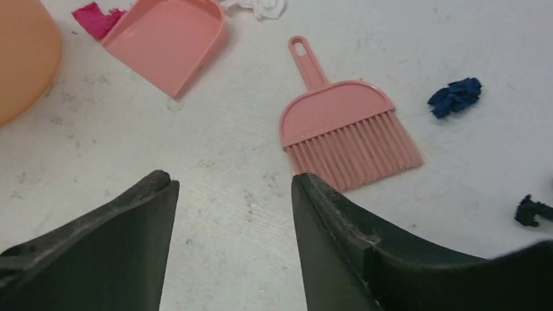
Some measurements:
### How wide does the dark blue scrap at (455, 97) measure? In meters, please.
roughly 0.029 meters

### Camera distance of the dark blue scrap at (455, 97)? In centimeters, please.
roughly 37.3 centimeters

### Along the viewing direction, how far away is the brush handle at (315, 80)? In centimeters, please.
roughly 43.4 centimeters

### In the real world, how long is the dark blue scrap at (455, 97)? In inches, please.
roughly 2.0 inches

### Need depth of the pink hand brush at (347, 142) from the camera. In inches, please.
roughly 15.4 inches

